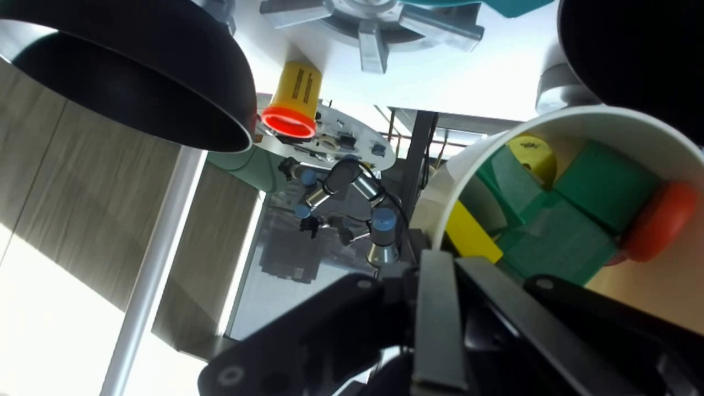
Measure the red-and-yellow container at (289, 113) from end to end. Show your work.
Actual span ≈ 6.9 cm
Edges: (286, 134), (296, 61)
Span in the image = √((296 - 286)² + (134 - 61)²) = 74 px
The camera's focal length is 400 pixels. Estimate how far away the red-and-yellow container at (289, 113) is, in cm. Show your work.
Distance from the camera = focal length · actual span / span in the image = 400 · 6.9 / 74 = 37.3 cm
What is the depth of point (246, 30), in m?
0.333
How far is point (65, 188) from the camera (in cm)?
205.5
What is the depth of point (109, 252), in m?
2.380
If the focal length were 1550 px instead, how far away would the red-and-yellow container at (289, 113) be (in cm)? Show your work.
Distance from the camera = focal length · actual span / span in the image = 1550 · 6.9 / 74 = 144.5 cm
